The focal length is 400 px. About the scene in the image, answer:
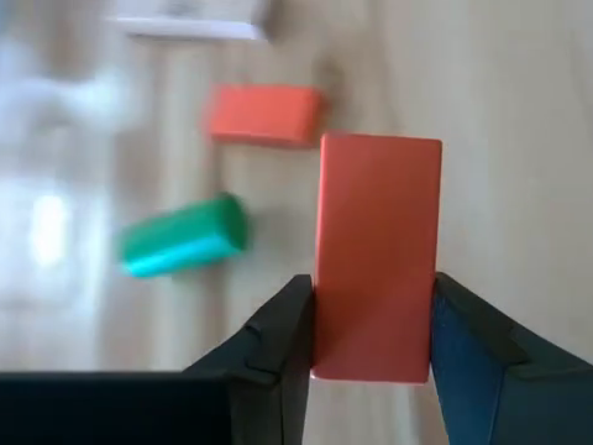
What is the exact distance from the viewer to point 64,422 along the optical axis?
3.7 centimetres

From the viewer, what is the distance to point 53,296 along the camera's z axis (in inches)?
10.43

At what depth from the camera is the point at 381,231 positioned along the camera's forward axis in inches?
3.55

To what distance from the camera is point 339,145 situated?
91mm

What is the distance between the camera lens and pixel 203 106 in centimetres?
25.5

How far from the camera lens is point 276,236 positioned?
0.690 feet

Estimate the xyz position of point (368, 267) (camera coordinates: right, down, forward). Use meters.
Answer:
(0.017, 0.010, 0.090)

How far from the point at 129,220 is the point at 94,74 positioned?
0.420 feet

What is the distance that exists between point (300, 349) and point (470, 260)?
11.7 centimetres

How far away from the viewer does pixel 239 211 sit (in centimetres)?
20.2

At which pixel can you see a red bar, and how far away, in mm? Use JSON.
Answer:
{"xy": [378, 249], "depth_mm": 90}

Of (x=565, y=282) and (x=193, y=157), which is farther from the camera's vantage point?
(x=193, y=157)

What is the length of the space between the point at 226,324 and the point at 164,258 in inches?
1.78

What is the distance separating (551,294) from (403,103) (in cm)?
11.3

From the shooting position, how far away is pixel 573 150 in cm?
16.1

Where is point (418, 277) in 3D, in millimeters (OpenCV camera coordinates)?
(28, 13, 89)

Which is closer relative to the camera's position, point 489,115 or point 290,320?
point 290,320

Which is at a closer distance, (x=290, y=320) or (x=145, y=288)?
(x=290, y=320)
